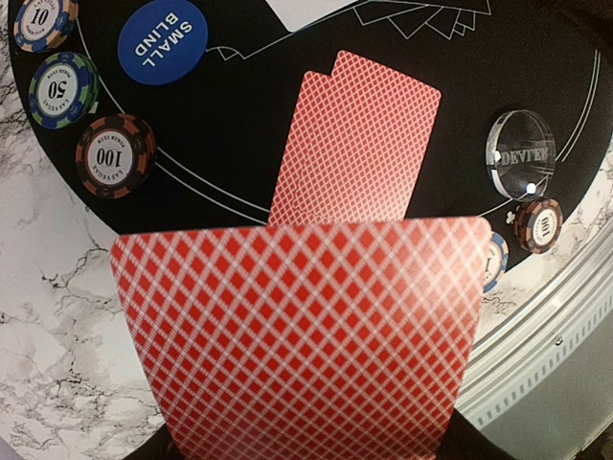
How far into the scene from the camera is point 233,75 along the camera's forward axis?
145 mm

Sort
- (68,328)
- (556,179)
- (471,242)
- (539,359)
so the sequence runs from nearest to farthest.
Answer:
(471,242), (68,328), (556,179), (539,359)

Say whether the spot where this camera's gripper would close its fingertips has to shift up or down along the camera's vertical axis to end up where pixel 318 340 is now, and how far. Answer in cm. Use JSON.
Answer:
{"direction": "up", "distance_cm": 3.6}

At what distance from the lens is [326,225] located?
0.045m

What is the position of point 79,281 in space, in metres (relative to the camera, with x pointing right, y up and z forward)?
(-0.144, -0.028, 0.163)

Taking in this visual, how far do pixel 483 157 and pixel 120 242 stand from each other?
19.6 centimetres

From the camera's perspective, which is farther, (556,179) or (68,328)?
(556,179)

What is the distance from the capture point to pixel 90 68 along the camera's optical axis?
121 millimetres

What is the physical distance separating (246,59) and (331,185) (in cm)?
7.9

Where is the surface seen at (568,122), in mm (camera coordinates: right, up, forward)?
(192, 86, 180)

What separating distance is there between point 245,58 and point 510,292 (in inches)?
9.42

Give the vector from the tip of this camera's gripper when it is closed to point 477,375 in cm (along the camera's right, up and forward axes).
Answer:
(14.2, -6.7, 14.5)

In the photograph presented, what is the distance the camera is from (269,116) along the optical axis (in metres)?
0.154

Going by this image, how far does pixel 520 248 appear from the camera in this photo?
0.201 metres

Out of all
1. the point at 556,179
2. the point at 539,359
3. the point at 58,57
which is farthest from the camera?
the point at 539,359

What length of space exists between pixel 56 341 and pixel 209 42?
217mm

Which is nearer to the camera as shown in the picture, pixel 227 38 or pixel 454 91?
pixel 227 38

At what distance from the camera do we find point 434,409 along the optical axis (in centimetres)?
5.9

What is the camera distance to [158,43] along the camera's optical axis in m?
0.130

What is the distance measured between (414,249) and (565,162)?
0.762 feet

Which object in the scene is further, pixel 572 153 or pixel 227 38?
pixel 572 153

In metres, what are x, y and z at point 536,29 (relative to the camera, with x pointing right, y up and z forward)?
(0.158, 0.146, 0.157)

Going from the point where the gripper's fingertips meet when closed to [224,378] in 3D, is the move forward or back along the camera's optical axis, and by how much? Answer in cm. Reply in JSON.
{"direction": "back", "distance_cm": 4.1}

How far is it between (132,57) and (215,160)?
0.072 metres

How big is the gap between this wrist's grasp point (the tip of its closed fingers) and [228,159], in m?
0.120

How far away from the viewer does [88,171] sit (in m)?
0.130

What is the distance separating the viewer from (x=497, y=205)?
0.188 metres
